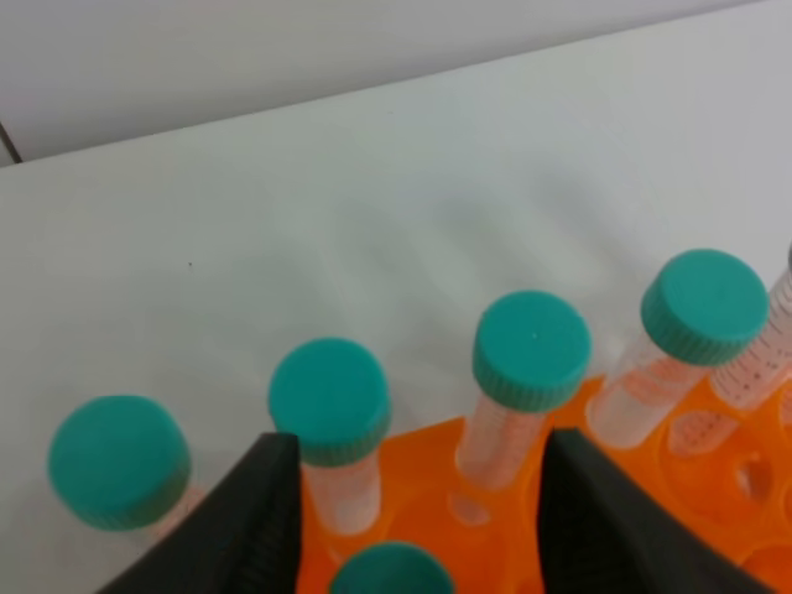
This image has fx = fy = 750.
Input: how far is the hand from the rack located at [428, 464] at the finger tips
Measure in mm.
Output: 53 millimeters
